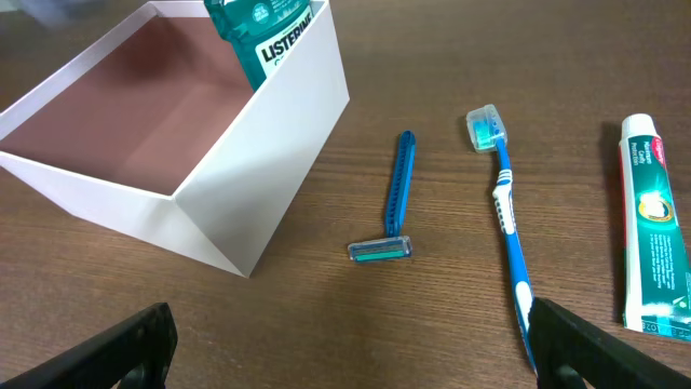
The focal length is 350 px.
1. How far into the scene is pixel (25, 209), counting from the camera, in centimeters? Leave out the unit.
32.7
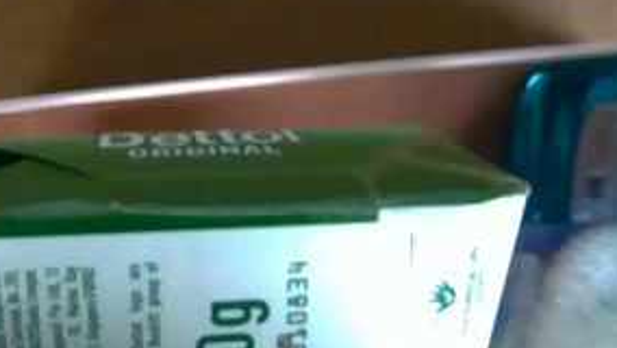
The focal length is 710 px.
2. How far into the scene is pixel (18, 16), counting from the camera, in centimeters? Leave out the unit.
20.4
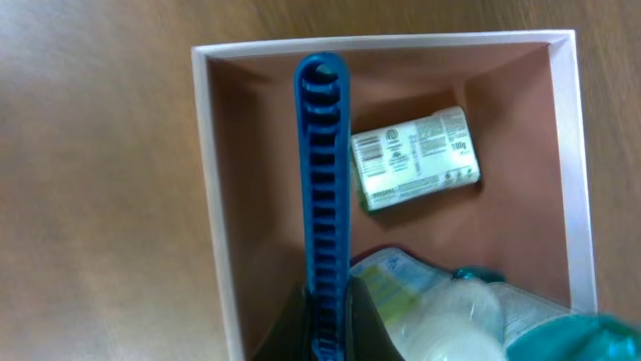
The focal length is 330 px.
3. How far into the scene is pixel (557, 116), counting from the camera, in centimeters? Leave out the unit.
18.1
